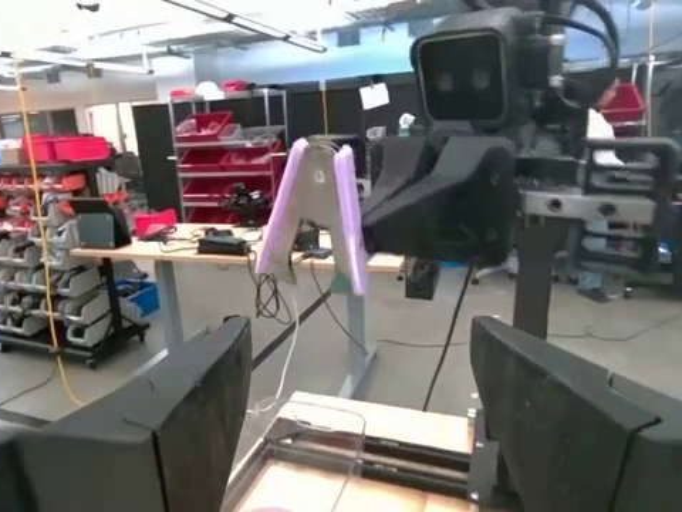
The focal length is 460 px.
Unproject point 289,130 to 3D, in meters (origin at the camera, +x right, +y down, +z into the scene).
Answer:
(-0.592, -1.423, 5.207)

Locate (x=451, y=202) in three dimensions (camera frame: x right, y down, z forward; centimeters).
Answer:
(4.7, -2.3, 20.0)

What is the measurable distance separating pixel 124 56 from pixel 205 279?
3.106 metres

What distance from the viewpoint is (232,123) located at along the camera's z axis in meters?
5.315

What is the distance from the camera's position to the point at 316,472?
2.231ft

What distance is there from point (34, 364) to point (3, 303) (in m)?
0.525

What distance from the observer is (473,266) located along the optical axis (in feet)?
0.706

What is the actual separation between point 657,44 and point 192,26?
4.611 m

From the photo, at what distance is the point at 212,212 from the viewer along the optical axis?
209.56 inches

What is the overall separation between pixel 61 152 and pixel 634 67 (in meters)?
4.571

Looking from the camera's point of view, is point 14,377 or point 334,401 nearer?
point 334,401

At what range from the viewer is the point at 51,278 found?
266.3 centimetres

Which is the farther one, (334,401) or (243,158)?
(243,158)

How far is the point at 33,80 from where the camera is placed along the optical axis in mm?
5242

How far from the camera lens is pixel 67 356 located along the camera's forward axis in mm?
2905

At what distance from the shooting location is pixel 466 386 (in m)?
2.474

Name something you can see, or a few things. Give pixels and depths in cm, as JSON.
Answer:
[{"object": "purple stapler remover", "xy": [320, 212], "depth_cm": 15.5}]

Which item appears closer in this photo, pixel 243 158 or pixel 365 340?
pixel 365 340
